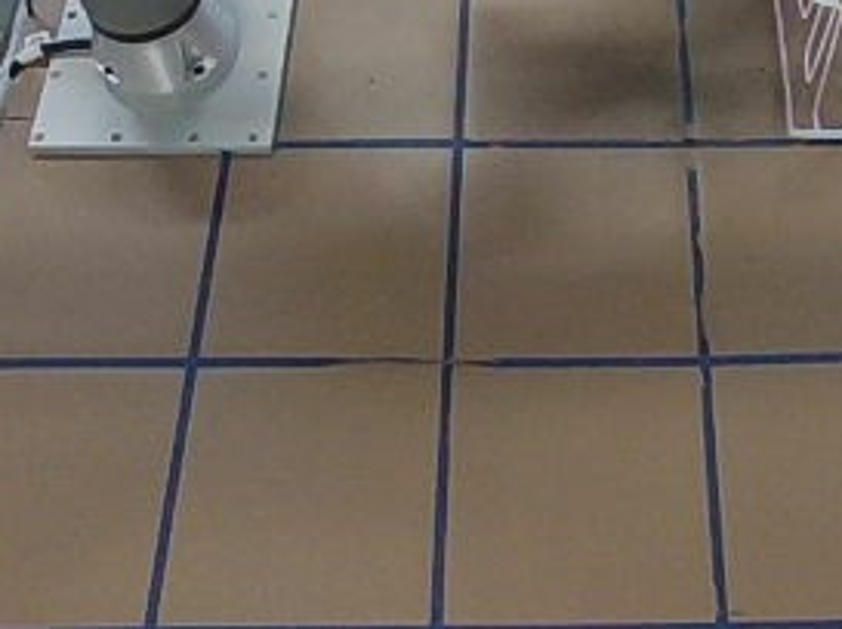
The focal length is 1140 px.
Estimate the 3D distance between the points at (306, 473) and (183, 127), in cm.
39.7
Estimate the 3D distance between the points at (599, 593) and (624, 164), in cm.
42.3
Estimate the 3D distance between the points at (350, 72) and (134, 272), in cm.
30.4
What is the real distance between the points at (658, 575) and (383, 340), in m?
0.33
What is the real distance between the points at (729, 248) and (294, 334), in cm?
42.7
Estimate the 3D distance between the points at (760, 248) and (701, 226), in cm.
6.1
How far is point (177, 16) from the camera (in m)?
1.12
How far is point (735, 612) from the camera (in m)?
0.95
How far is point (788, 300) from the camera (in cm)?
109.0
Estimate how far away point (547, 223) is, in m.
1.14
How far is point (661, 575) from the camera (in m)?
0.96
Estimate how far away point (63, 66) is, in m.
1.22
